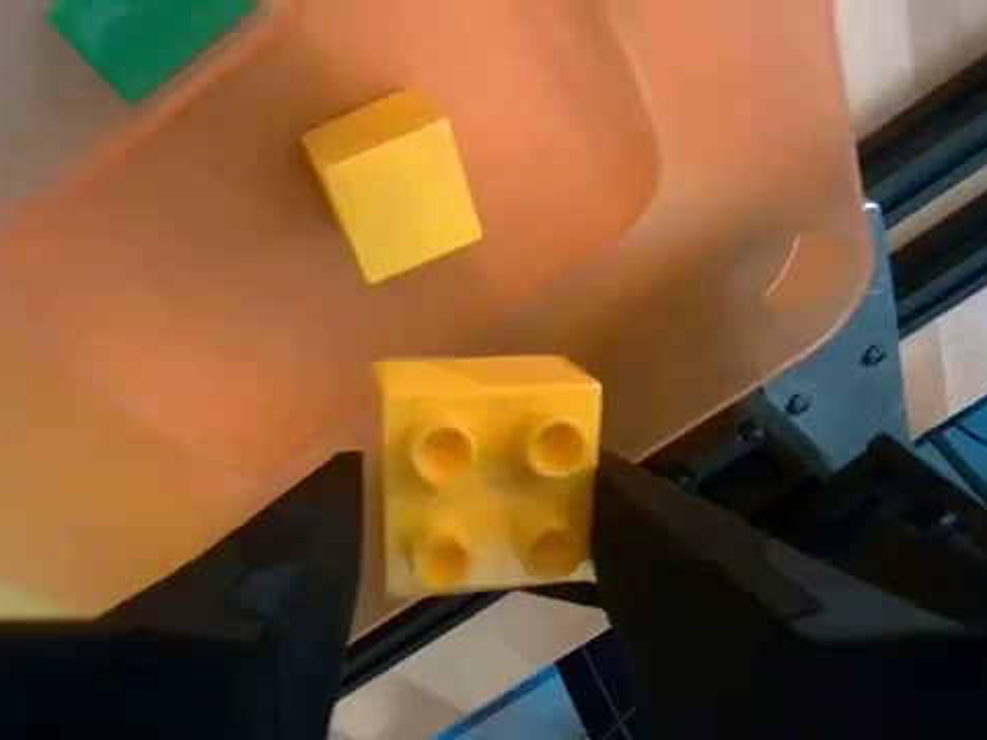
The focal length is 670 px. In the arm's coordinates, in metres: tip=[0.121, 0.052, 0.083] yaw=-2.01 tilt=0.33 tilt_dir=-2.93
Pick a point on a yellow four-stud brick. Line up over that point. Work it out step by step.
Yellow four-stud brick: pixel (488, 477)
Going straight down, the gripper lands at: (489, 485)
Offset right in the image ≈ -0.004 m
Offset up in the image ≈ 0.011 m
Image right, in the arm's axes = (cos(yaw), sin(yaw)) = (cos(-2.01), sin(-2.01)) = (-0.425, -0.905)
Image up, in the arm's axes = (-sin(yaw), cos(yaw)) = (0.905, -0.425)
Move = offset right × image right + offset up × image up = -0.004 × (-0.425, -0.905) + 0.011 × (0.905, -0.425) = (0.012, -0.001) m
New position = tip + move = (0.121, 0.052) + (0.012, -0.001) = (0.133, 0.051) m
Length of the move = √(0.012² + (-0.001)²) = 0.012 m
Already lined up (within 0.02 m)? 0.012 < 0.02, so yes
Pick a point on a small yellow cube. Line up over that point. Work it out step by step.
Small yellow cube: pixel (389, 186)
Going straight down, the gripper lands at: (489, 485)
Offset right in the image ≈ -0.005 m
Offset up in the image ≈ 0.027 m
Image right, in the arm's axes = (cos(yaw), sin(yaw)) = (cos(-2.01), sin(-2.01)) = (-0.425, -0.905)
Image up, in the arm's axes = (-sin(yaw), cos(yaw)) = (0.905, -0.425)
Move = offset right × image right + offset up × image up = -0.005 × (-0.425, -0.905) + 0.027 × (0.905, -0.425) = (0.027, -0.007) m
New position = tip + move = (0.121, 0.052) + (0.027, -0.007) = (0.148, 0.045) m
Length of the move = √(0.027² + (-0.007)²) = 0.028 m
Already lined up (within 0.02 m)? 0.028 ≥ 0.02, so no
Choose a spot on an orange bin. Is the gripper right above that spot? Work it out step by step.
Orange bin: pixel (72, 391)
Going straight down, the gripper lands at: (489, 485)
Offset right in the image ≈ -0.094 m
Offset up in the image ≈ -0.037 m (as if seen from straight overhead; perspective puts the point's pixel above the landing spot)
Image right, in the arm's axes = (cos(yaw), sin(yaw)) = (cos(-2.01), sin(-2.01)) = (-0.425, -0.905)
Image up, in the arm's axes = (-sin(yaw), cos(yaw)) = (0.905, -0.425)
Move = offset right × image right + offset up × image up = -0.094 × (-0.425, -0.905) + (-0.037) × (0.905, -0.425) = (0.006, 0.101) m
New position = tip + move = (0.121, 0.052) + (0.006, 0.101) = (0.127, 0.153) m
Length of the move = √(0.006² + 0.101²) = 0.101 m
Lined up (within 0.02 m)? 0.101 ≥ 0.02, so no
